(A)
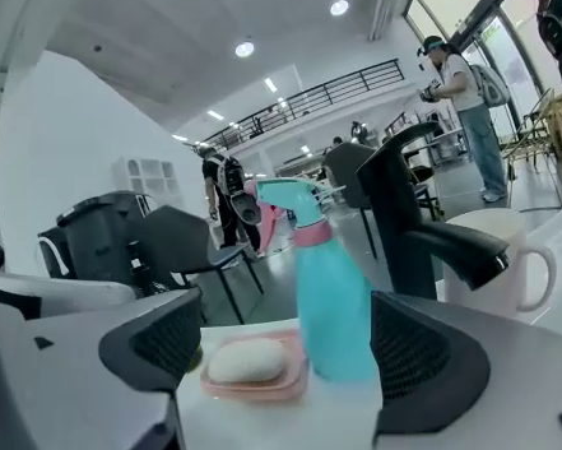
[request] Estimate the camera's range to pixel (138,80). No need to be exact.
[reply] 3.9 m
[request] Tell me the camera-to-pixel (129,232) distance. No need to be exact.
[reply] 1.0 m
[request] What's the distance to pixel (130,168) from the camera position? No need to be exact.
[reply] 2.1 m
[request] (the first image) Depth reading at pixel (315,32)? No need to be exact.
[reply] 4.0 m
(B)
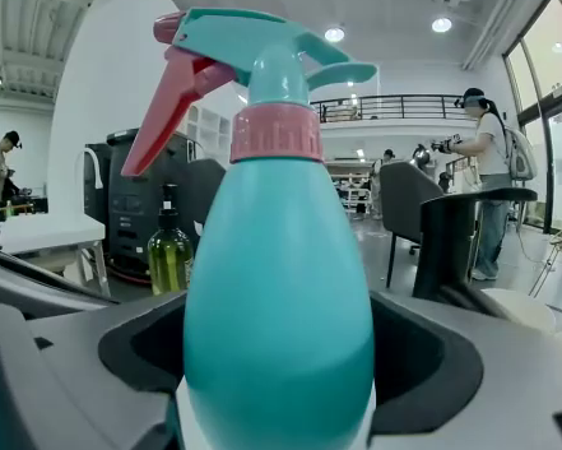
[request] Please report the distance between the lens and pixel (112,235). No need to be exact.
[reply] 1.1 m
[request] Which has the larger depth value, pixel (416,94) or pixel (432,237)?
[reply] Pixel (416,94)
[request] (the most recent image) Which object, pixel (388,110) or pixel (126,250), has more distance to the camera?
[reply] Pixel (388,110)
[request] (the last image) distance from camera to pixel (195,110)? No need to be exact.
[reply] 2.3 m
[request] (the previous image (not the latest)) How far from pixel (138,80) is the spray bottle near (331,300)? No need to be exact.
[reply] 7.1 m
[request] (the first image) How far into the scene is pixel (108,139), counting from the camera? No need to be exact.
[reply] 2.0 m
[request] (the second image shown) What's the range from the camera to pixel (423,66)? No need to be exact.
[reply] 3.7 m
